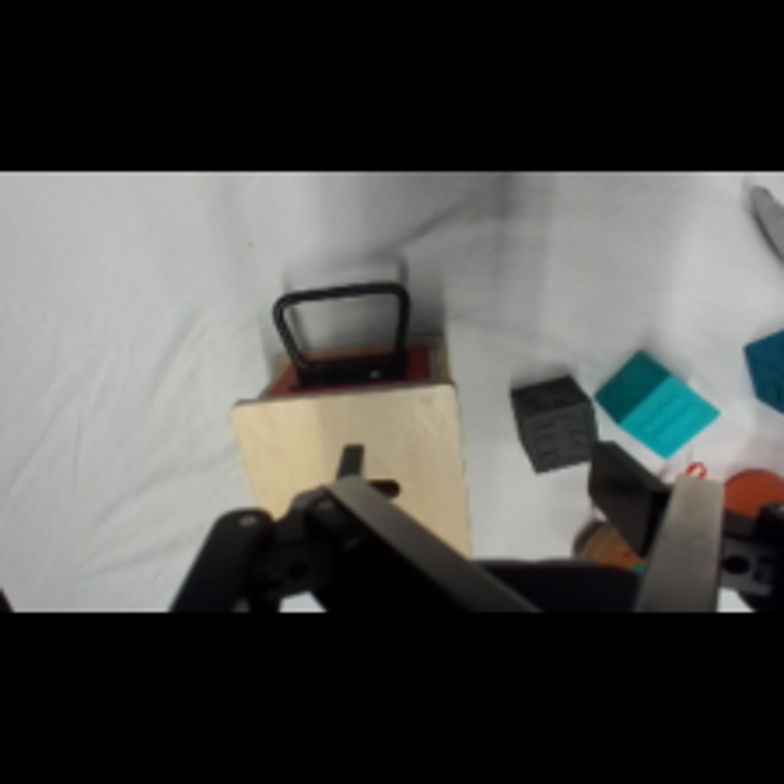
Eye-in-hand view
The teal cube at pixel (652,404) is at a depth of 34 centimetres.
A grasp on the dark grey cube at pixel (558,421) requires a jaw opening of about 6 centimetres.
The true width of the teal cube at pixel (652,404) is 5 centimetres.
